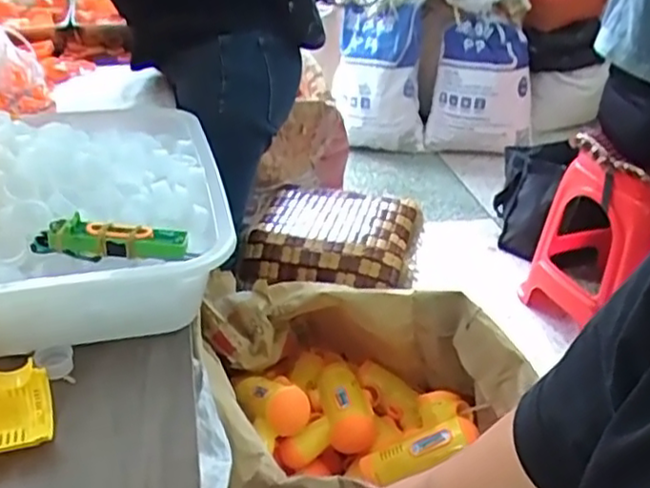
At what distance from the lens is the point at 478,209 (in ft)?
7.39

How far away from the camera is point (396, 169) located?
7.859 feet

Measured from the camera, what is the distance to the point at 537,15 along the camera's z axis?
2.57 metres

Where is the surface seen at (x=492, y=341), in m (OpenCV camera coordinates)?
(0.190, 0.111, 0.767)

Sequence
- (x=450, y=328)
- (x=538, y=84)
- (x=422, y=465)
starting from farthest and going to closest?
1. (x=538, y=84)
2. (x=450, y=328)
3. (x=422, y=465)

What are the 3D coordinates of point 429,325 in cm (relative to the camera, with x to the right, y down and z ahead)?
(12.8, 10.0, 82.5)

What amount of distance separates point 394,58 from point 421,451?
6.296 feet

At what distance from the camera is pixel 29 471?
1.517 feet

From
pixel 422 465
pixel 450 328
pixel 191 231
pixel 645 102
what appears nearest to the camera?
pixel 191 231

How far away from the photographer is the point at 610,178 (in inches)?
59.12

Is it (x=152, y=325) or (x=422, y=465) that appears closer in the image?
(x=152, y=325)

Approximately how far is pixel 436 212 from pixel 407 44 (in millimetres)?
632

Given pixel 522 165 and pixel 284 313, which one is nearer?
pixel 284 313

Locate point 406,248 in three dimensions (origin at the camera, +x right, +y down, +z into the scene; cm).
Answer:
(14.6, 0.8, 120.9)

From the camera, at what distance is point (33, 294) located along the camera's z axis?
0.51m

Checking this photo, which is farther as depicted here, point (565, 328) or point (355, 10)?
point (355, 10)

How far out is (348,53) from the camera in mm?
2401

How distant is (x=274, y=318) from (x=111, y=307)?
37.0 centimetres

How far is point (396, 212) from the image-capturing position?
126.0cm

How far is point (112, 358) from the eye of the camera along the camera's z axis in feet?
1.86

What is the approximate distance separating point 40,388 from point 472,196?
1.95 metres

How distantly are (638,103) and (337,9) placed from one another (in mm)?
1347

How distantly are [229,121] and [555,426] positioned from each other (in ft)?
2.85
